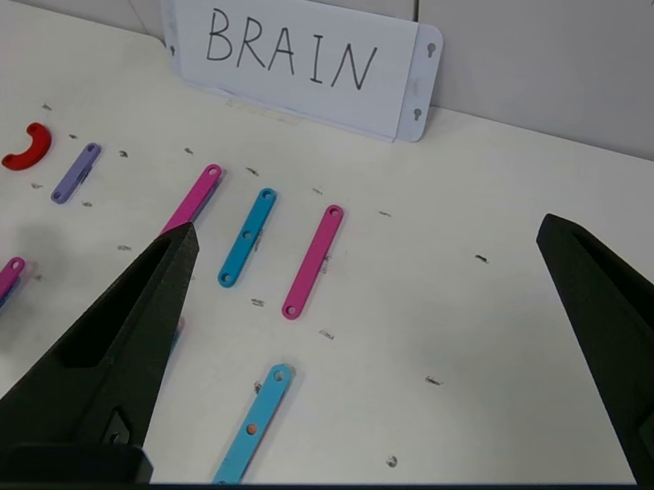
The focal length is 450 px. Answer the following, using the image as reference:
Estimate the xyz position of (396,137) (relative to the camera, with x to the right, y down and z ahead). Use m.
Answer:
(0.078, -0.121, 0.500)

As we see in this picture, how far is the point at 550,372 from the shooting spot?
376mm

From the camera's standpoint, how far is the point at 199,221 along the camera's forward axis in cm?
49.1

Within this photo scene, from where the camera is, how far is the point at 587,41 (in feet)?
1.235

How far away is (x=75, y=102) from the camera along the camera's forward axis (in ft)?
1.973

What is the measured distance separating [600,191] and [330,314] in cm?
29.8

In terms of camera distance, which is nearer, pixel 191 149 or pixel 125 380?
pixel 125 380

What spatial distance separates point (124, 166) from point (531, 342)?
0.489 meters

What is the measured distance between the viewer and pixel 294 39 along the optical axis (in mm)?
486

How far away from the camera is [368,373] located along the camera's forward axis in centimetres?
39.7

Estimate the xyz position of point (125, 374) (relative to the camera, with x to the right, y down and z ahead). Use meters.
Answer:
(-0.039, 0.025, 0.086)

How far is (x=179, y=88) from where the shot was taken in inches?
22.99

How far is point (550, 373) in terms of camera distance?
14.79 inches

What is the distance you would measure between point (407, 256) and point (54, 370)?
15.05 inches

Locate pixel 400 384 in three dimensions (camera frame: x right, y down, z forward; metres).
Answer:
(0.065, 0.124, 0.389)

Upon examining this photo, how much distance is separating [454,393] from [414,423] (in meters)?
0.043

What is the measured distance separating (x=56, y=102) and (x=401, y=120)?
0.469m

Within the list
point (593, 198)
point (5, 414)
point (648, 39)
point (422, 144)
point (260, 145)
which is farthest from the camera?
point (260, 145)

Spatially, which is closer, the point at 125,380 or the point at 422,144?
the point at 125,380

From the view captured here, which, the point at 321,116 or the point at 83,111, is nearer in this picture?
the point at 321,116

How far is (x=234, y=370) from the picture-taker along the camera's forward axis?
416 millimetres

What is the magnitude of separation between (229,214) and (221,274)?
0.075 meters

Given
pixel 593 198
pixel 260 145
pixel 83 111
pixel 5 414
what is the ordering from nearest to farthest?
pixel 5 414 < pixel 593 198 < pixel 260 145 < pixel 83 111
